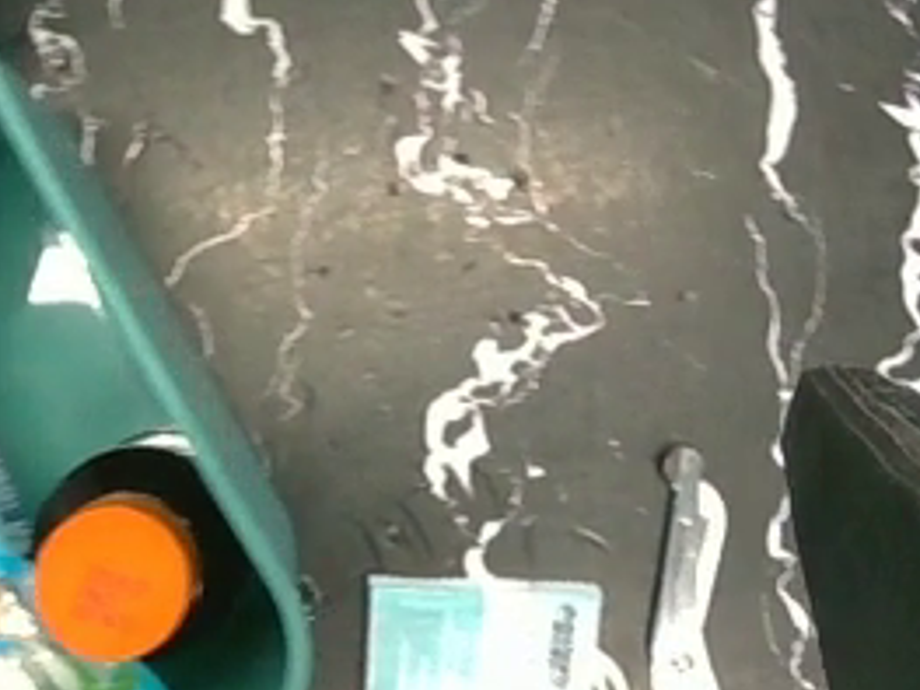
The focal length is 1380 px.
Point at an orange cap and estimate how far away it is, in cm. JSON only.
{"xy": [117, 569], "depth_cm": 25.1}
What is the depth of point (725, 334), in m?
0.368
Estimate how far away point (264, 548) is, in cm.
23.1
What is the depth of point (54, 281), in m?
0.352
